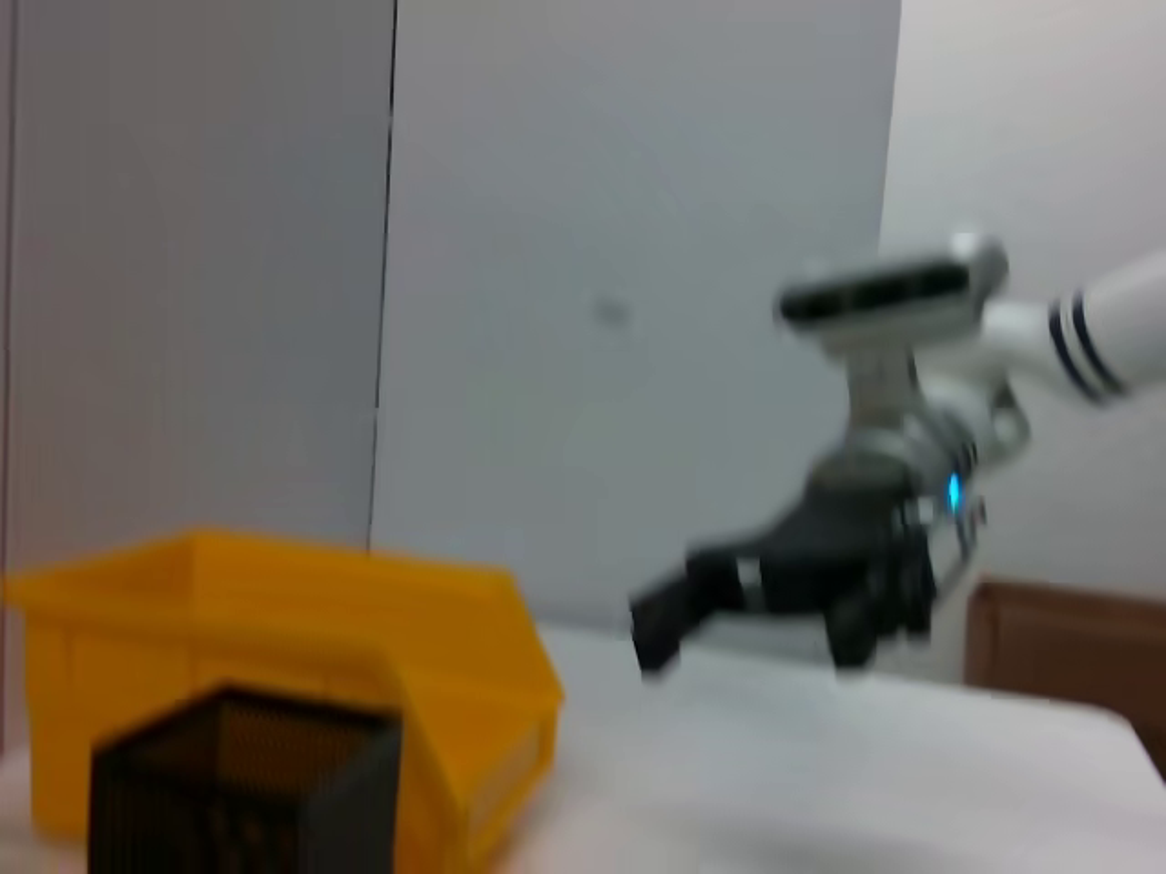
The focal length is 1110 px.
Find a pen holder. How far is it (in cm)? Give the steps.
Pixel: (246, 785)
Edges: (92, 781), (398, 781)
Size in the image = 398 - 92 = 306 px
Real size ~ 9.4 cm
Distance = focal length * real size / size in the image = 1110 * 9.4 / 306 = 34.1 cm
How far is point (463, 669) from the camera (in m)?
0.559
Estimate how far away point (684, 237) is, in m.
0.871
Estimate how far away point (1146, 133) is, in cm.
238.6
